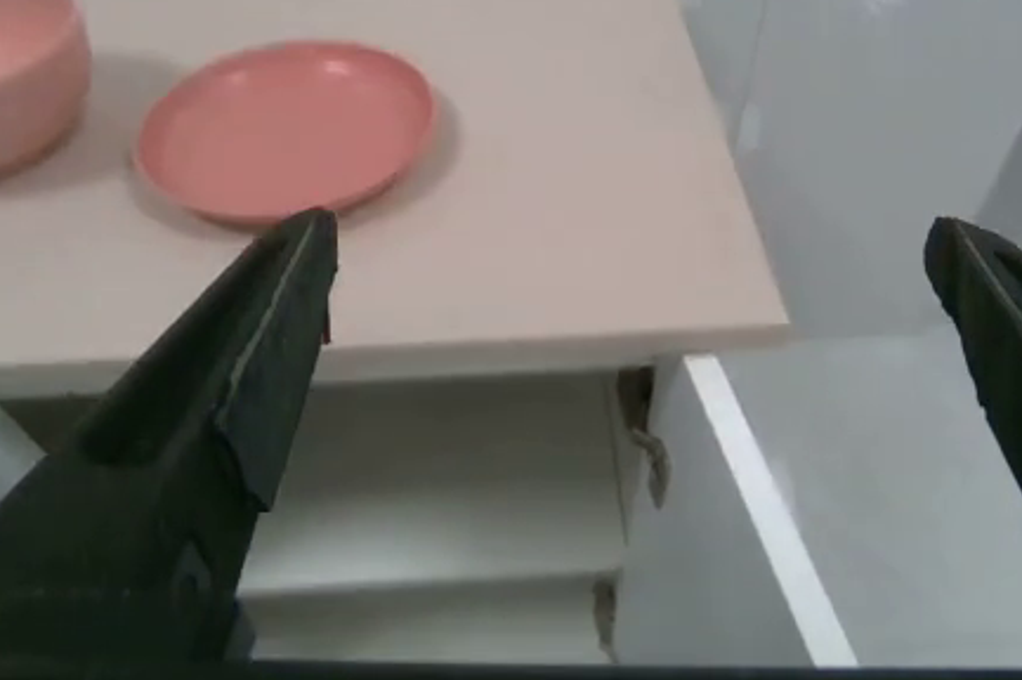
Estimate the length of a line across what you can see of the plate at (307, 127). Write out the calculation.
Actual span ≈ 17.3 cm
Edges: (135, 160), (435, 104)
Span in pixels = √((435 - 135)² + (160 - 104)²) = 305 px
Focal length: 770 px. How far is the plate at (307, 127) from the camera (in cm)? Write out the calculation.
Depth = focal length × actual span / span in pixels = 770 × 17.3 / 305 = 43.7 cm
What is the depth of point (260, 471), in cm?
9.1
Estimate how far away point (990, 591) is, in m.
1.10
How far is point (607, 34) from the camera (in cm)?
59.0
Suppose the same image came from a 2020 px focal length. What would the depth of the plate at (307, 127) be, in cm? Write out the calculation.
Depth = focal length × actual span / span in pixels = 2020 × 17.3 / 305 = 114.6 cm
